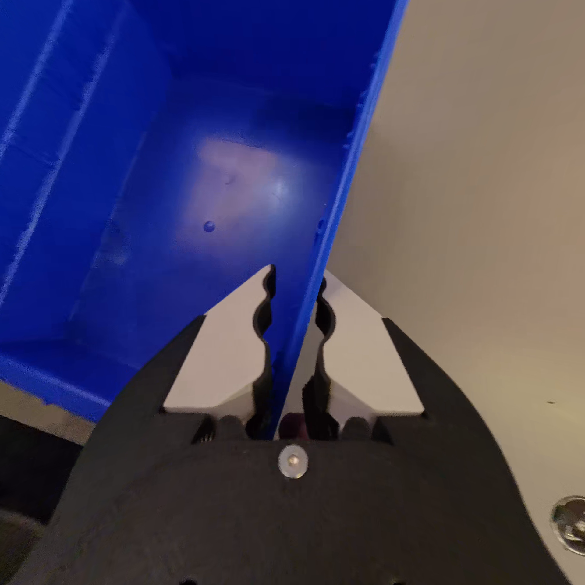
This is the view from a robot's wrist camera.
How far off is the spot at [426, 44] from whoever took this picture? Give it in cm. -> around 20.7 cm
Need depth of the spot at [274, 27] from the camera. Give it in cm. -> around 16.7 cm
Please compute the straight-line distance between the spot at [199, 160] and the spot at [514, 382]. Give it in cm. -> around 29.7 cm
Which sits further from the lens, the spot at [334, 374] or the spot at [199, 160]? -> the spot at [199, 160]
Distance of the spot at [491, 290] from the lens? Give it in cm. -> around 18.0 cm
